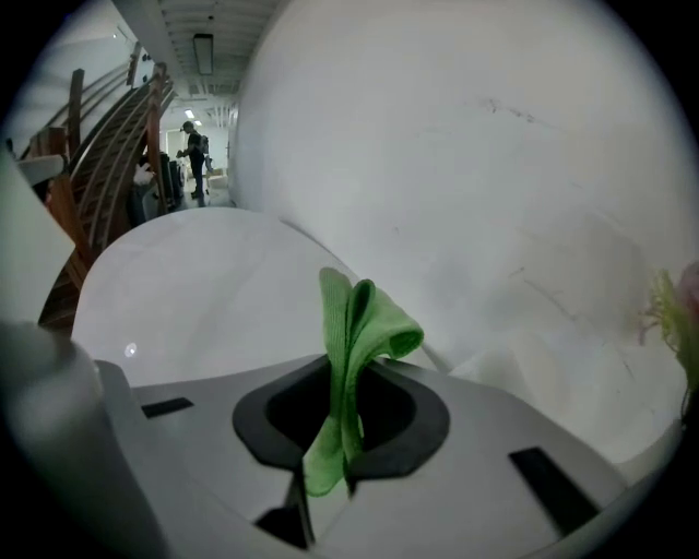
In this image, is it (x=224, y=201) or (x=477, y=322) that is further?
(x=224, y=201)

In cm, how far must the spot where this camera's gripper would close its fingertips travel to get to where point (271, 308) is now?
15.5

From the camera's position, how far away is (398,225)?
0.225 metres

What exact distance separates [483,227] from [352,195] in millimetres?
218

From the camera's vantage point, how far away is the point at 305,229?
1.521 ft

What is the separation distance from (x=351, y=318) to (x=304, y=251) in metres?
0.285

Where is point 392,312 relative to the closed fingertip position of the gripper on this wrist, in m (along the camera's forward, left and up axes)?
(0.001, -0.039, 0.028)

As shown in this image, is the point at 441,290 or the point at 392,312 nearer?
the point at 392,312

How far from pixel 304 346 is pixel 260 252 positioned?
23.0cm

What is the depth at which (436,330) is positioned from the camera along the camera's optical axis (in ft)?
0.681

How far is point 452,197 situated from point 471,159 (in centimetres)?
4.6

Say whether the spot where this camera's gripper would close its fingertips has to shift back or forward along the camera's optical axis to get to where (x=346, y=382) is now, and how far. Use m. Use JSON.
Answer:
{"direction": "back", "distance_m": 0.019}

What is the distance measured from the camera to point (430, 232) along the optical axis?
0.189m

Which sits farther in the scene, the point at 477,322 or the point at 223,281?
the point at 223,281

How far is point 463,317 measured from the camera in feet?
0.570

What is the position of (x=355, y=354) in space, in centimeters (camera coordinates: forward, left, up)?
(9.1, -0.6, -4.6)

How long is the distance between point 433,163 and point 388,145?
0.079m

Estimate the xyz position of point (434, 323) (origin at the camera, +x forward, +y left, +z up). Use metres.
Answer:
(0.208, -0.122, -0.067)

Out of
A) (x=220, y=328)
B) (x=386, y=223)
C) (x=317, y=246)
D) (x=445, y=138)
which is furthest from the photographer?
(x=317, y=246)

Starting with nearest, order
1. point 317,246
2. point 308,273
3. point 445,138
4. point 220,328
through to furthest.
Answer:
point 445,138 < point 220,328 < point 308,273 < point 317,246

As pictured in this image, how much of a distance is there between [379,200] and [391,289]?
0.142 m

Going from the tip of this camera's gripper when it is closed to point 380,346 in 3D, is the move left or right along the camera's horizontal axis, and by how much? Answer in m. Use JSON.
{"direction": "right", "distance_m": 0.028}

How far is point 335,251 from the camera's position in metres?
0.362

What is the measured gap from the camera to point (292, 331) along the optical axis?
0.204 meters

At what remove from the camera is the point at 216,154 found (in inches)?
96.25

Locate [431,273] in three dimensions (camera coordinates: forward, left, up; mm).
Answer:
(199, -111, 2)

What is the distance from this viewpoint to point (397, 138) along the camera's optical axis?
7.33 inches
